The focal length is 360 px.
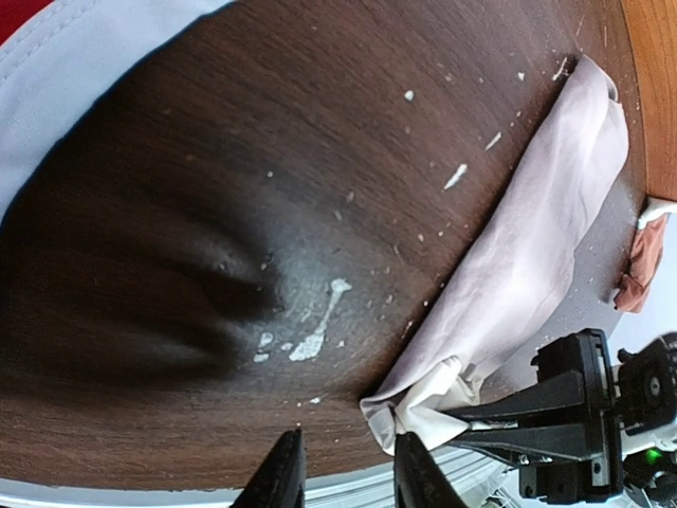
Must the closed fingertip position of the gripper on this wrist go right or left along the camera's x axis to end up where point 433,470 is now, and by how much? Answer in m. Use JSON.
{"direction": "right", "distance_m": 0.018}

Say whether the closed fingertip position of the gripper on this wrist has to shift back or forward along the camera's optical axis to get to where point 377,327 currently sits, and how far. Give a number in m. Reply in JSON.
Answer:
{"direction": "forward", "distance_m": 0.037}

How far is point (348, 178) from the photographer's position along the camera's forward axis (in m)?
0.095

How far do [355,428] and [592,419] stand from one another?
11.9 centimetres

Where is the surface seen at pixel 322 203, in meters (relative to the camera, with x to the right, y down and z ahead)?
(-0.007, -0.016, 0.094)

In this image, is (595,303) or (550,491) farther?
(595,303)

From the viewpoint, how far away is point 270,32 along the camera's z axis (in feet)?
0.216

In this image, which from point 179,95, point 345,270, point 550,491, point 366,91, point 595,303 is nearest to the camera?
point 179,95

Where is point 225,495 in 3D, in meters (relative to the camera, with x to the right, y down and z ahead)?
(-0.056, 0.105, 0.133)

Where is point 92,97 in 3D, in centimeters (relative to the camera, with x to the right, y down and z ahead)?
(-4.9, -3.2, 5.1)

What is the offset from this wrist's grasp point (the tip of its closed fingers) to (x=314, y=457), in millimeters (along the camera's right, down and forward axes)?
(-17, 40, 60)

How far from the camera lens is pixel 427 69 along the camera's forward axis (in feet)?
0.299

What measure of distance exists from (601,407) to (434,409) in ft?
0.293

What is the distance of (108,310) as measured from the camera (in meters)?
0.073

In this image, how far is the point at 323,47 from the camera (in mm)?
73

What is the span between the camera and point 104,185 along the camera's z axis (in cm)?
6.2

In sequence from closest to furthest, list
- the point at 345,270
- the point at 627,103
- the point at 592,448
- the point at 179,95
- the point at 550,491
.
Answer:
the point at 179,95
the point at 345,270
the point at 592,448
the point at 550,491
the point at 627,103

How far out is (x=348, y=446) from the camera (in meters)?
0.165

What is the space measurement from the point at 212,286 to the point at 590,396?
17.8 centimetres

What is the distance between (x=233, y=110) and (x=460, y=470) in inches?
15.79

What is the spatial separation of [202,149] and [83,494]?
133 mm

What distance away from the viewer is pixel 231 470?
4.93 inches

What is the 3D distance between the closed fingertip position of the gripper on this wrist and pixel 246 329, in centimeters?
4.5

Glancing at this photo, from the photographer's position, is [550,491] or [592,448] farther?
[550,491]

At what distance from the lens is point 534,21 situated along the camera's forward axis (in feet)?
0.343

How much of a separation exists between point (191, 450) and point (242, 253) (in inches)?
3.12

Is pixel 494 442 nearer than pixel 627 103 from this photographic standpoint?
Yes
